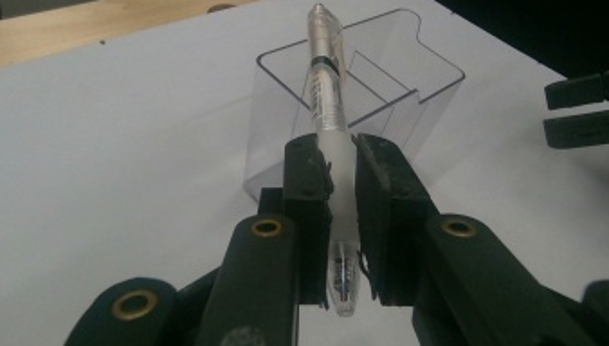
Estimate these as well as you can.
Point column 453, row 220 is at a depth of 76 mm.
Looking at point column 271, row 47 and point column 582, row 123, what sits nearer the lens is point column 582, row 123.
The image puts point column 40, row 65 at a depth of 305 mm.
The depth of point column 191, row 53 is 348 mm.
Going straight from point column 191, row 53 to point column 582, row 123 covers 314 mm.
